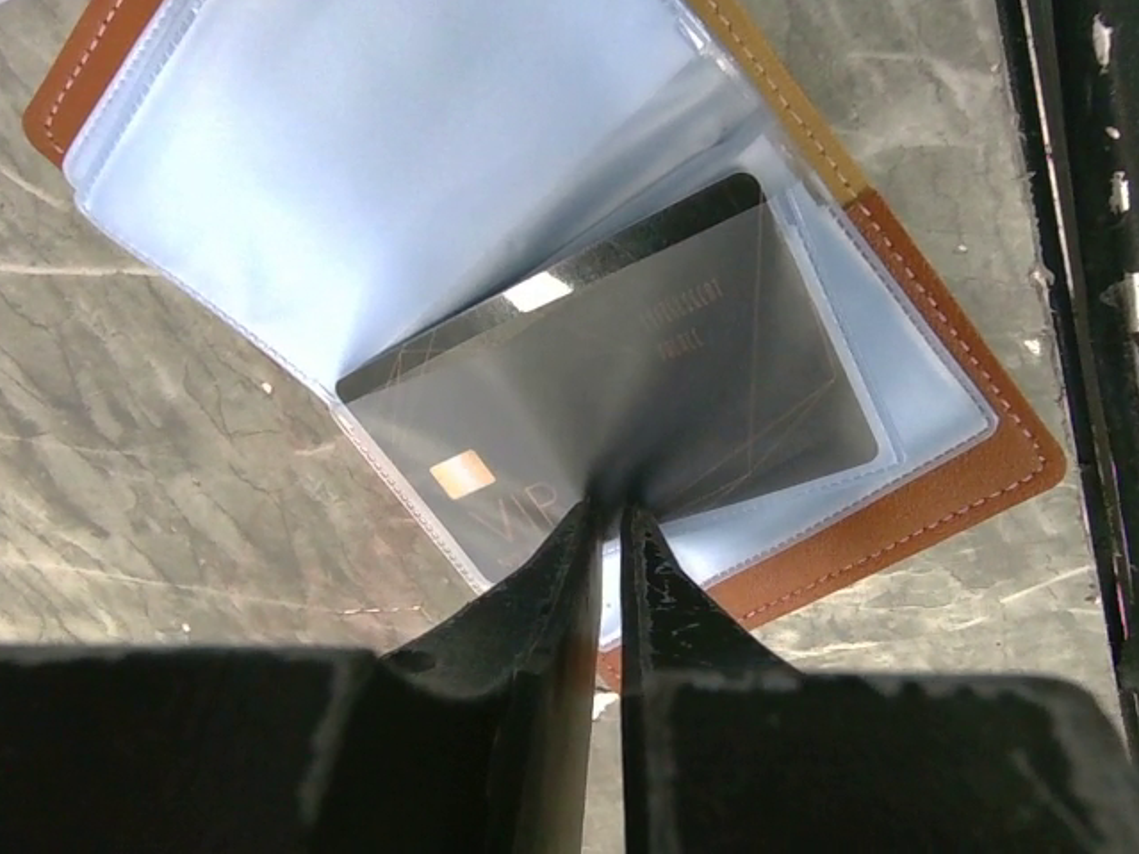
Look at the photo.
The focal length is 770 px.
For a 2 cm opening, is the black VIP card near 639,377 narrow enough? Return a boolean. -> False
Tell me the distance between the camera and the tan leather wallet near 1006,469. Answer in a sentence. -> The camera depth at the tan leather wallet near 1006,469 is 13.7 cm.
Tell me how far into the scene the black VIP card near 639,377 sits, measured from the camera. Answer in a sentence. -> The black VIP card near 639,377 lies at roughly 13.3 cm from the camera.
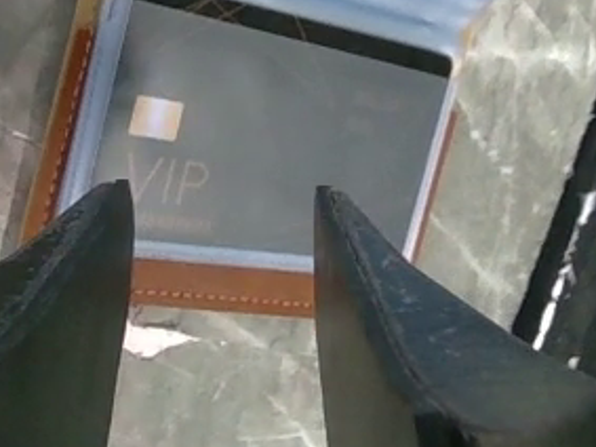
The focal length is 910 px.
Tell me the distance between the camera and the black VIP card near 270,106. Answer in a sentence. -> The camera depth at the black VIP card near 270,106 is 20.3 cm.
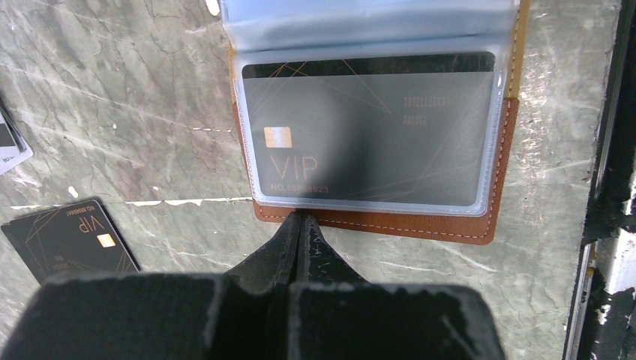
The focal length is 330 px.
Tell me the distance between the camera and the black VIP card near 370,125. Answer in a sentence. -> The camera depth at the black VIP card near 370,125 is 11.6 cm.
